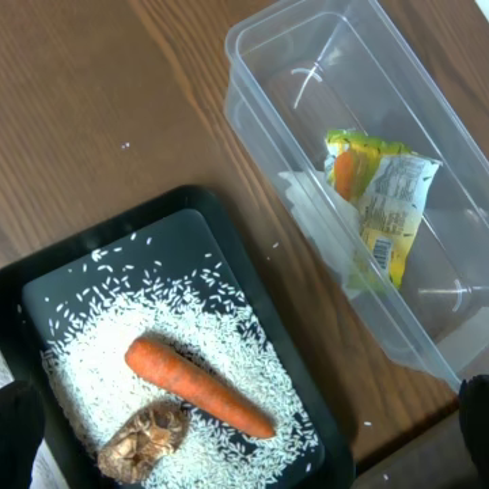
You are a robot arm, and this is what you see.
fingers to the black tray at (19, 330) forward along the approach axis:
20.2 centimetres.
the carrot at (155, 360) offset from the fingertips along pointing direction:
18.9 centimetres.
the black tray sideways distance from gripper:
Left 17.9 centimetres.
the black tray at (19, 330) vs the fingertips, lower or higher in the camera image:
Higher.
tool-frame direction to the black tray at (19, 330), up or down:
Down.
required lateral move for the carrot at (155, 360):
Left.
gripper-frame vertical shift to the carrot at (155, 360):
Down 15.2 centimetres.
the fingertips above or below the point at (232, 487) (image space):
Above.
